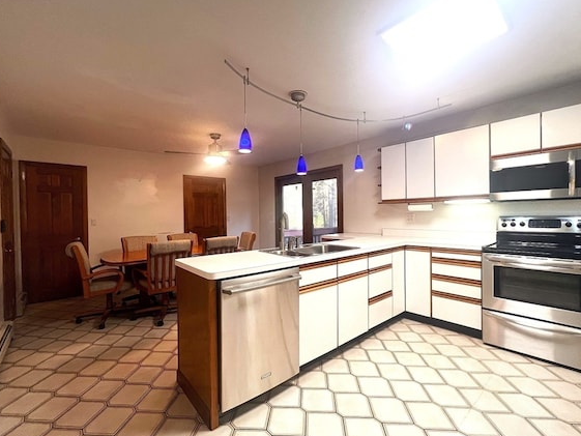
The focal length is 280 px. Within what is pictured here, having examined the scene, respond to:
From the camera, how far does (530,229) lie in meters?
2.52

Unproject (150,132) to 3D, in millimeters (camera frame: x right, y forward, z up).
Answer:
(-1858, 3804, 1144)

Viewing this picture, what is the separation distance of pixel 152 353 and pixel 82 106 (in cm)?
254

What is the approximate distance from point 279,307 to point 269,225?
4341 mm

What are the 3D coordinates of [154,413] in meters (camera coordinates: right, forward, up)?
(-0.85, 1.78, -1.23)

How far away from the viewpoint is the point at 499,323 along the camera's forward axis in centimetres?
243

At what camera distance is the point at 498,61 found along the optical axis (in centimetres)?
210

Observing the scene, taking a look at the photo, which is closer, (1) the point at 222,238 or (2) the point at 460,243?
(2) the point at 460,243

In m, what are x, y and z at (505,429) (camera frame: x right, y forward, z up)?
(1.25, 1.57, -1.22)

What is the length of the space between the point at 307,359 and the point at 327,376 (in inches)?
8.1

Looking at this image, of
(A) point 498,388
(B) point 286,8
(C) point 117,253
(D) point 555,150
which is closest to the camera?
(B) point 286,8

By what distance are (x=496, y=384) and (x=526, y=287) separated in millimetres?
893

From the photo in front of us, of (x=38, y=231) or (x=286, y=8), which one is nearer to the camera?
(x=286, y=8)

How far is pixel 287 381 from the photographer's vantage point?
206 centimetres

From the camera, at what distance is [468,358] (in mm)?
2292

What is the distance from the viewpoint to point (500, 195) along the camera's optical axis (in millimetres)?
2604

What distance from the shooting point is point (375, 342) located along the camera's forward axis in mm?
2639

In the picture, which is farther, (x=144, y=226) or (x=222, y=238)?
(x=144, y=226)

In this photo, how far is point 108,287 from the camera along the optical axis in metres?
3.16

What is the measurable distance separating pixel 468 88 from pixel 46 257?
570 centimetres

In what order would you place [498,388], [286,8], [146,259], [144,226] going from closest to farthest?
[286,8] → [498,388] → [146,259] → [144,226]

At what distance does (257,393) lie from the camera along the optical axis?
1.79 meters

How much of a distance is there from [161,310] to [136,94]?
7.56 ft
